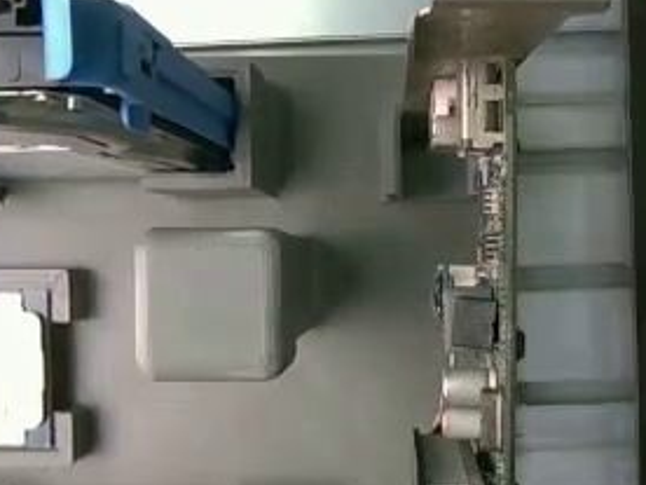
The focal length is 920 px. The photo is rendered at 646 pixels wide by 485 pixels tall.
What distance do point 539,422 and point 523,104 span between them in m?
0.11

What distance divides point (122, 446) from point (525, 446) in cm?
13.7

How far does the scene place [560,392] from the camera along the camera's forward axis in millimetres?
307

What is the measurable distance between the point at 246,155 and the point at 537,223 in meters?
0.10

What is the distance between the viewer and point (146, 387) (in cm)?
31.8

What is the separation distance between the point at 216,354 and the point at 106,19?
63mm

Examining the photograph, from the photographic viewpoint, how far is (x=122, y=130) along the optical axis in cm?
19.6

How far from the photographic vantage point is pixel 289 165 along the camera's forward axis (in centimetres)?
31.4

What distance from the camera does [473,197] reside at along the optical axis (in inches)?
12.00

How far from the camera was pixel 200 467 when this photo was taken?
0.32 meters

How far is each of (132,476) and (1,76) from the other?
0.606 ft

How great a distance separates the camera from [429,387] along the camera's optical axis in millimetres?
307

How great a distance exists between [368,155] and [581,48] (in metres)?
0.08

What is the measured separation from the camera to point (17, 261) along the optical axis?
32.2 cm

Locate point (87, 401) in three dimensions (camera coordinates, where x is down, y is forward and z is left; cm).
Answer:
(5.4, 31.9, 7.9)

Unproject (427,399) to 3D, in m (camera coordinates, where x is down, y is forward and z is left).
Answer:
(0.053, 0.307, -0.035)

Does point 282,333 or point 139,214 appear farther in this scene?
point 139,214

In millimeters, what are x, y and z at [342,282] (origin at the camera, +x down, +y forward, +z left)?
(14, 311, -7)

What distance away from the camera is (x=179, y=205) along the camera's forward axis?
31.7cm

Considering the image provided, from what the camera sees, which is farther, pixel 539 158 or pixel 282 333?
pixel 539 158
